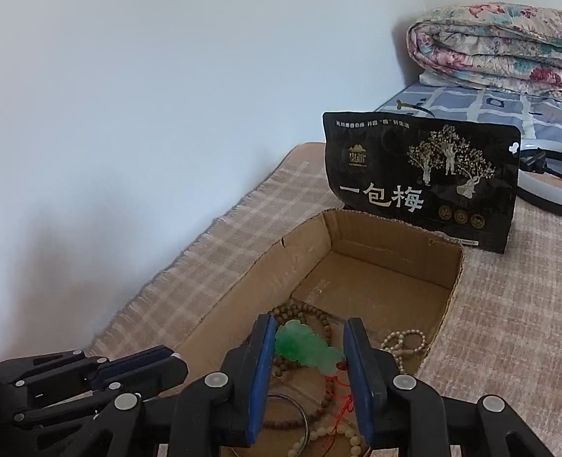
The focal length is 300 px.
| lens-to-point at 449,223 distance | 29 cm |
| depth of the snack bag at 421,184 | 31 cm |
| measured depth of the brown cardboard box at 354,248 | 33 cm |
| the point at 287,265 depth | 32 cm |
